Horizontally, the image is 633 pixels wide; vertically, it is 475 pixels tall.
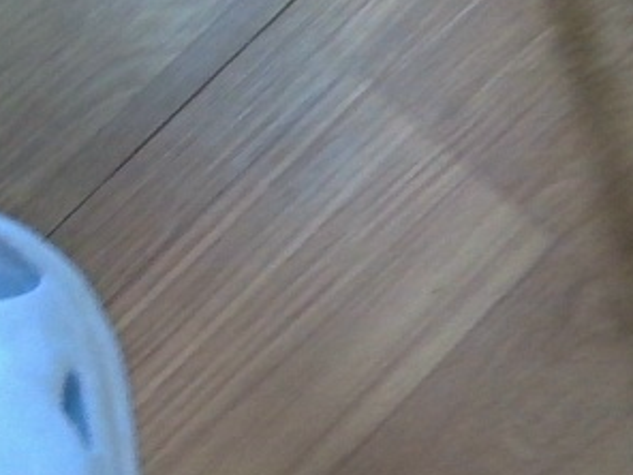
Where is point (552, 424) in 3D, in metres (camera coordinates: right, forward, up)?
(0.087, 0.326, -0.070)

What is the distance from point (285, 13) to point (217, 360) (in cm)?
14.6

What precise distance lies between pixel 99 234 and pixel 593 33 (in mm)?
215

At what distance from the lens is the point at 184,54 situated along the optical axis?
1.151ft

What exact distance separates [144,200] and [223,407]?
0.286 ft

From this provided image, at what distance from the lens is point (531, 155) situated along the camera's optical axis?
35.5cm

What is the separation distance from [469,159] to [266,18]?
0.100 m

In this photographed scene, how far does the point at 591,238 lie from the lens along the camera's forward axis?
348 millimetres

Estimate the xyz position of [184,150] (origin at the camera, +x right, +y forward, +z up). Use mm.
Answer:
(-53, 341, 34)

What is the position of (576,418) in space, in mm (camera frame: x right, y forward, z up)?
(95, 328, -68)

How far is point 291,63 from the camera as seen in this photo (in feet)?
1.170

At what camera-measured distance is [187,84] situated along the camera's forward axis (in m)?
0.348

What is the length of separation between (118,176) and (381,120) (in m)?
0.107

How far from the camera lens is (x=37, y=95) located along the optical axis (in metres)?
0.340

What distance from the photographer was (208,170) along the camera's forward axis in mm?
340

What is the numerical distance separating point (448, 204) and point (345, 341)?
68mm

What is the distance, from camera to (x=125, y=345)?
314mm

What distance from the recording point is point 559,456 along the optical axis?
0.323 meters
